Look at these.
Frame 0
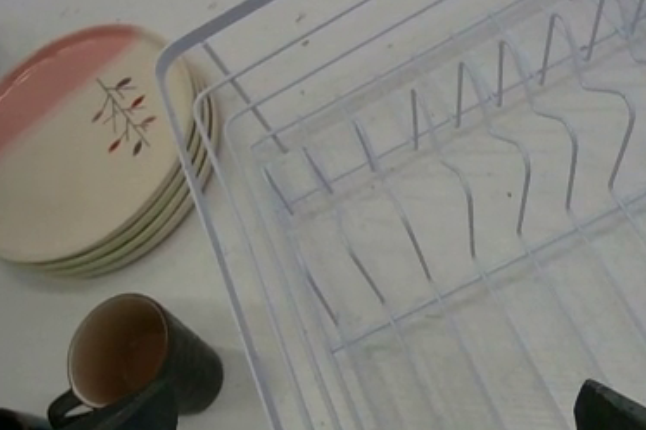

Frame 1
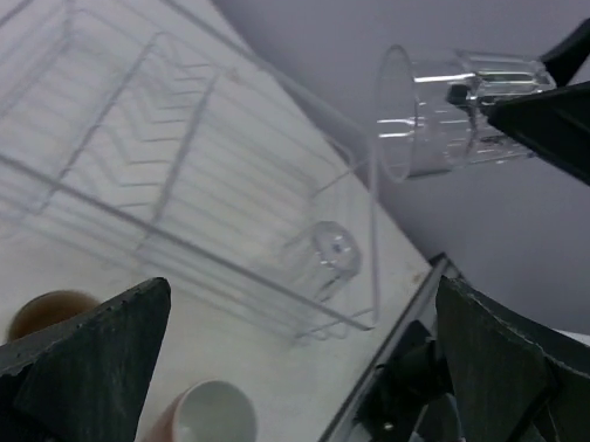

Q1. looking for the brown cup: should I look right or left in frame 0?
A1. Left

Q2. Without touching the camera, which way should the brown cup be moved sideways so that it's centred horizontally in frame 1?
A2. Right

